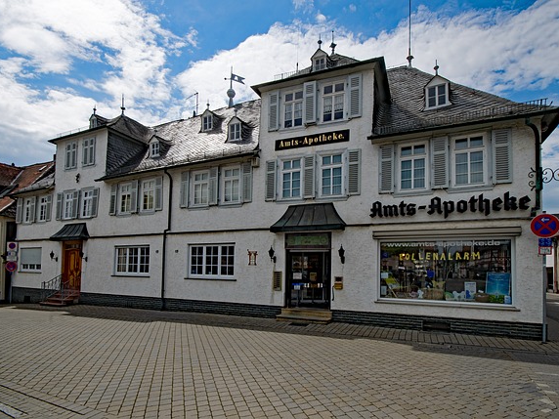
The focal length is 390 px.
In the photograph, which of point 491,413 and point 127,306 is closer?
point 491,413

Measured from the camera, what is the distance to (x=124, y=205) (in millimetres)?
20128

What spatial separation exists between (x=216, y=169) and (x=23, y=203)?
1654 cm

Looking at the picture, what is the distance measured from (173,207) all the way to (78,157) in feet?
28.0

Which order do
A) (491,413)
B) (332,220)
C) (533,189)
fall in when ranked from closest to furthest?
(491,413)
(533,189)
(332,220)

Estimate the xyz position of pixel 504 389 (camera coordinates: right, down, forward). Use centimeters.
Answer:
(385, 307, 655)

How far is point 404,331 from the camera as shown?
471 inches

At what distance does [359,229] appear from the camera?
13.3 m

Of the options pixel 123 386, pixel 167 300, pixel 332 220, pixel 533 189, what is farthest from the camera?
pixel 167 300

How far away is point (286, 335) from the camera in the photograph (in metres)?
11.4

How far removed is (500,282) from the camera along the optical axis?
11231 mm

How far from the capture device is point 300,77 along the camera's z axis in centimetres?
1504

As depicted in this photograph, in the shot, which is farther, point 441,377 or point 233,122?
point 233,122

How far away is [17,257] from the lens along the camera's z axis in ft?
82.5

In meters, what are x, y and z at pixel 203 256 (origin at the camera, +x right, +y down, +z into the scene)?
(-3.25, 2.01, 16.90)

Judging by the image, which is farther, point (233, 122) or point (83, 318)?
point (233, 122)

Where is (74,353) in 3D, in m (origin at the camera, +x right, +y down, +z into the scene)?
(-4.73, 3.32, 9.20)

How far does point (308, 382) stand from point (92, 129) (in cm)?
1996

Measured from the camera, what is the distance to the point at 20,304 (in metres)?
23.5

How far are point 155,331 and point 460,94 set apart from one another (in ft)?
42.4

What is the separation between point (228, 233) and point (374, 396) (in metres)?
10.9

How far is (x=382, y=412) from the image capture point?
5.44m

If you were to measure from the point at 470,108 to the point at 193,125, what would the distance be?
14.6m
